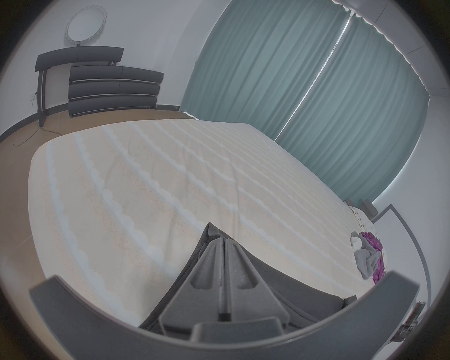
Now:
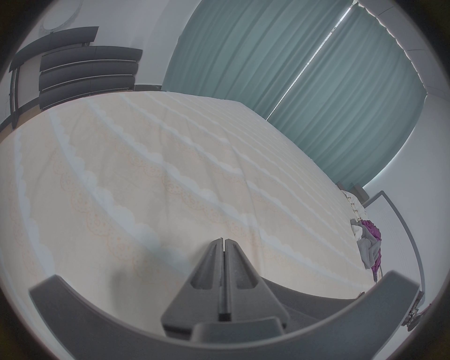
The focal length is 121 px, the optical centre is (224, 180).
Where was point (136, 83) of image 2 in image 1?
[157, 103]
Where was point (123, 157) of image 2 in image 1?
[163, 166]
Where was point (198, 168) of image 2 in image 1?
[206, 176]
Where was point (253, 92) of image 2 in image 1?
[262, 114]
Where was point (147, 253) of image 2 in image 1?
[175, 211]
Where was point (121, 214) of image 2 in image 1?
[164, 193]
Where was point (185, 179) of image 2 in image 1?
[198, 181]
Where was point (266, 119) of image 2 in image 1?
[274, 139]
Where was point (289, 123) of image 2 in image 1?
[295, 142]
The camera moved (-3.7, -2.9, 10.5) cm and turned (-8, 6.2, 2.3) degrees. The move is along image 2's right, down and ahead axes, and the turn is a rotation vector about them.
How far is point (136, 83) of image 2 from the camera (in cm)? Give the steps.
Same point in image 1: (157, 103)
Lens distortion: too large to triangulate
Depth ≈ 118.7 cm
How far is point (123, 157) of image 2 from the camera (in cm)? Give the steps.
Same point in image 1: (163, 166)
Lens distortion: too large to triangulate
Depth ≈ 11.7 cm
